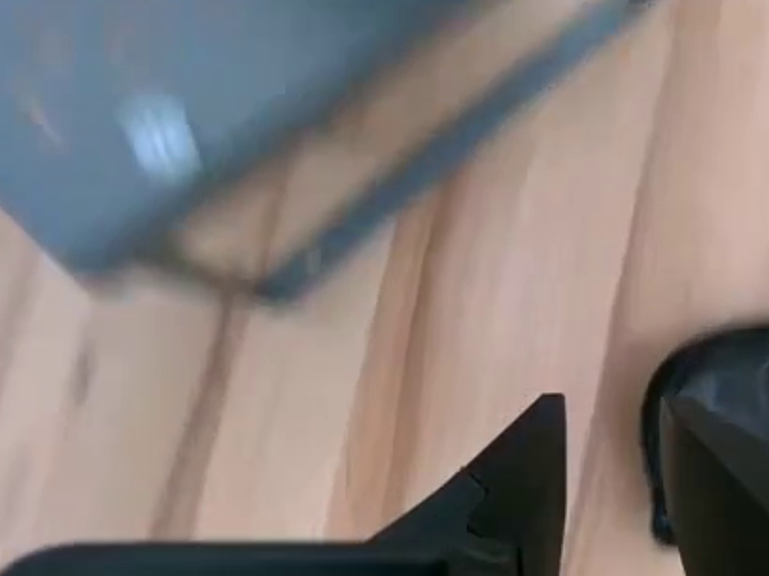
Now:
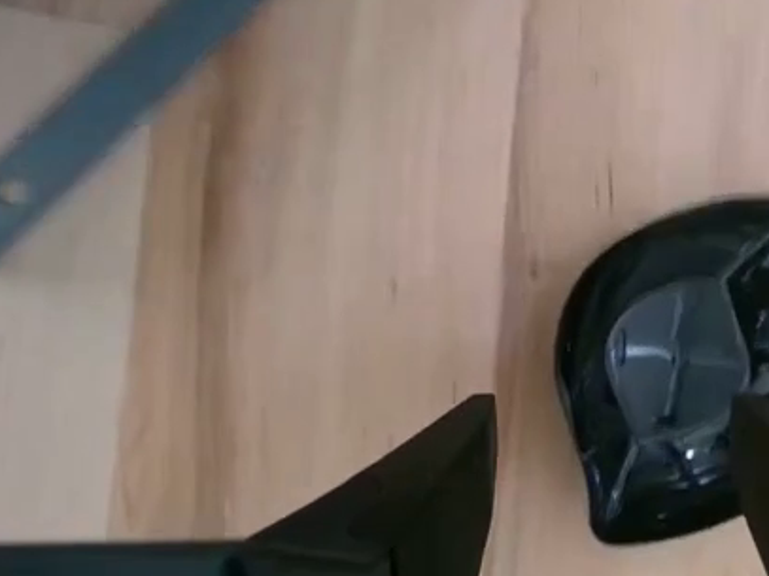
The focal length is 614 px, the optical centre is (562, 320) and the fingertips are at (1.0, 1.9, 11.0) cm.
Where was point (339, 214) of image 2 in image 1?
[502, 298]
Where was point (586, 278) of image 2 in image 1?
[665, 367]
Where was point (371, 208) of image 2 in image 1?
[524, 296]
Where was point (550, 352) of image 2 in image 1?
[637, 412]
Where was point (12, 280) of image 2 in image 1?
[299, 325]
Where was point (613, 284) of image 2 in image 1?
[686, 373]
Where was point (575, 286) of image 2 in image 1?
[659, 369]
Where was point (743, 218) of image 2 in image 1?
out of view
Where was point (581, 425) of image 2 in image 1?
[652, 459]
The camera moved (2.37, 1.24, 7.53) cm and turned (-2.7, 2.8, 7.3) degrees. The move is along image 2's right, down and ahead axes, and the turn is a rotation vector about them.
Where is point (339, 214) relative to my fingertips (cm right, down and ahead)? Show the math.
Same point in image 1: (502, 298)
Lens distortion: small
Without the rotation = (502, 298) rotated by (2.7, -2.8, -7.3) degrees = (467, 279)
Disparity in x = 467 - 339 = 128 px
Pixels from centre = 467 - 562 = -95 px
Depth = (focal length * move right - pixels from centre * move ahead) / disparity = (614 * 2.37 - (-95) * 7.53) / 128 = (1455.18 - (-715.35)) / 128 = 2170.53 / 128 = 17.0 cm
Right of the camera = (x - centre x) * depth / focal length = (339 - 562) * 17.0 / 614 = -6.2 cm
Down from the camera = (y - centre y) * depth / focal length = (214 - 320) * 17.0 / 614 = -2.9 cm
From the fingertips = (right, down, depth) - fingertips = (-6.2, -2.9, 17.0) - (1.0, 1.9, 11.0) = (-7.2, -4.8, 6.0) cm
Between the fingers? no
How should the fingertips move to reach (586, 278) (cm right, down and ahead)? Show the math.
Same point in image 1: (665, 367)
Lens distortion: small
Without the rotation = (665, 367) rotated by (2.7, -2.8, -7.3) degrees = (638, 326)
Disparity in x = 638 - 586 = 52 px
Pixels from centre = 638 - 562 = 76 px
Depth = (focal length * move right - pixels from centre * move ahead) / disparity = (614 * 2.37 - 76 * 7.53) / 52 = (1455.18 - 572.28) / 52 = 882.9 / 52 = 17.0 cm
Right of the camera = (x - centre x) * depth / focal length = (586 - 562) * 17.0 / 614 = 0.7 cm
Down from the camera = (y - centre y) * depth / focal length = (278 - 320) * 17.0 / 614 = -1.2 cm
From the fingertips = (right, down, depth) - fingertips = (0.7, -1.2, 17.0) - (1.0, 1.9, 11.0) = (-0.3, -3.1, 6.0) cm
Between the fingers? no
